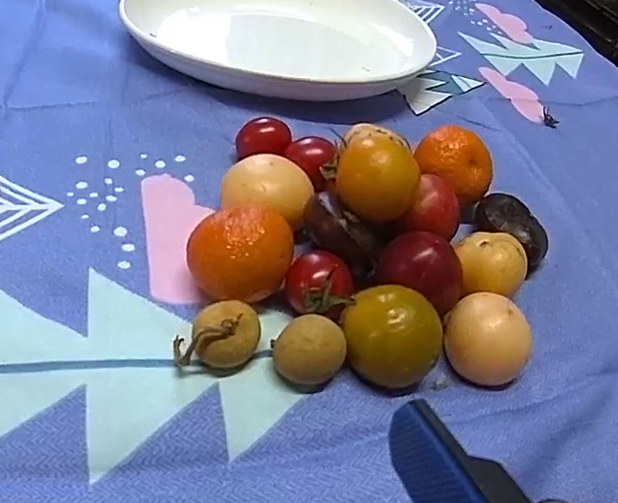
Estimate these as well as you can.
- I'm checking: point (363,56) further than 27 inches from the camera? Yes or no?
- no
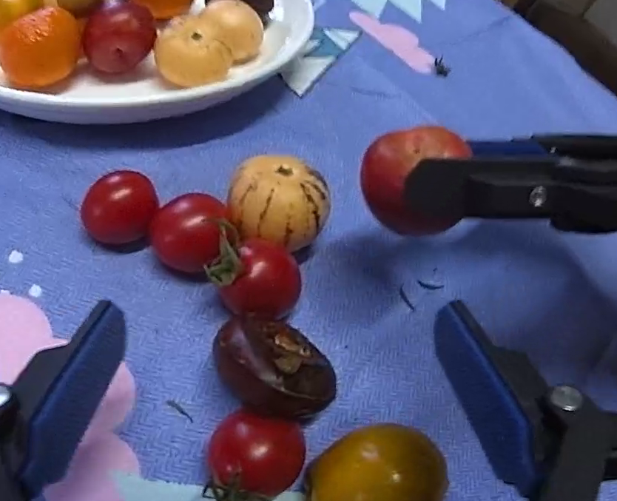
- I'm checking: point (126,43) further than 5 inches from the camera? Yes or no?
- yes
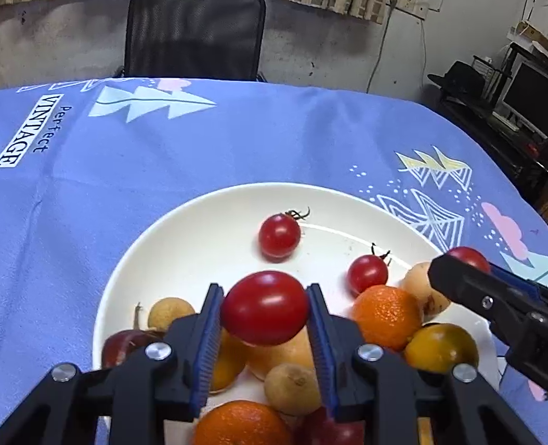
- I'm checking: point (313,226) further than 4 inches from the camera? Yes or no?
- yes
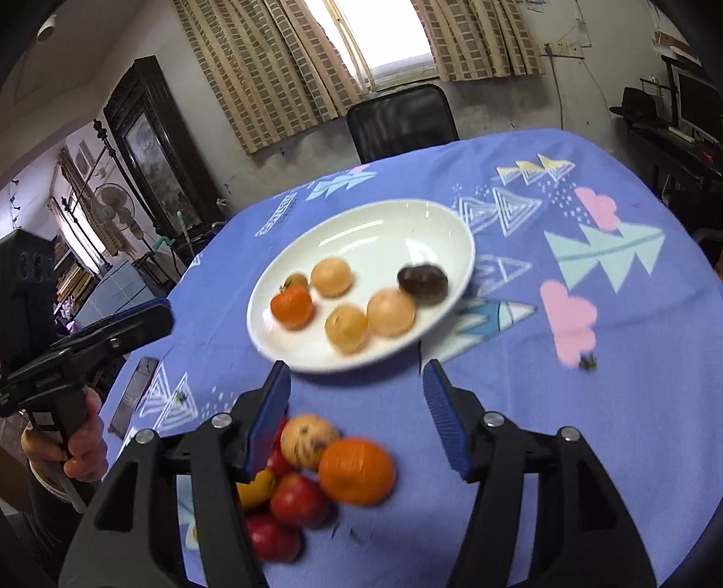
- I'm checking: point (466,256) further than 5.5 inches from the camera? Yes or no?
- yes
